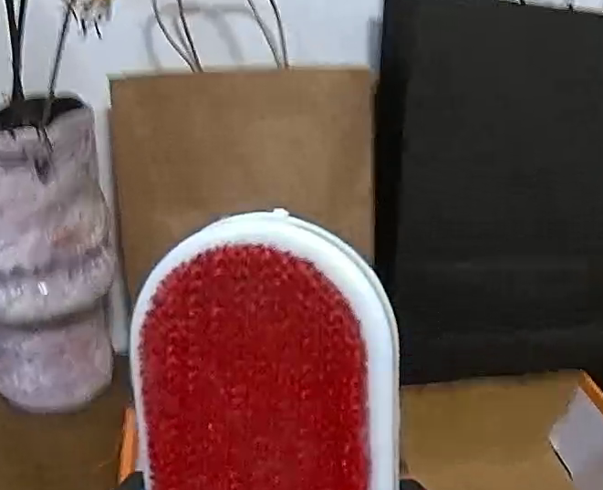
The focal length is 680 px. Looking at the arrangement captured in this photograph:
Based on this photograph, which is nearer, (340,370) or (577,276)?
(340,370)

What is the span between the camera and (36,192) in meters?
0.457

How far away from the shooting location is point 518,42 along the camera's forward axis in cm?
46.8

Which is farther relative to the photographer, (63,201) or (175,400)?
(63,201)

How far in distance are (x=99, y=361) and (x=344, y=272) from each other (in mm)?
491

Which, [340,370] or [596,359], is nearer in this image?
[340,370]

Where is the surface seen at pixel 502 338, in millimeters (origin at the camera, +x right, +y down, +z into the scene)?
(170, 76, 553)

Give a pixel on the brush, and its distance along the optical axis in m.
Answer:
[268,454], 0.113 m

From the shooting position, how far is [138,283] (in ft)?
1.874

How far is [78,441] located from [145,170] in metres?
0.224

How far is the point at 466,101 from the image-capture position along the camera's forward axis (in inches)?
18.93

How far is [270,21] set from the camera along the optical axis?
21.43 inches

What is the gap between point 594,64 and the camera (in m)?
0.475

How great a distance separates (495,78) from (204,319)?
41.9 cm

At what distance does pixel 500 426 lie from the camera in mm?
490

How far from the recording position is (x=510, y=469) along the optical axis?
0.483 meters

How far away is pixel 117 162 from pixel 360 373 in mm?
469

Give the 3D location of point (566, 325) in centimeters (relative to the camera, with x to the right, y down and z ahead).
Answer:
(23.0, 6.5, 55.5)
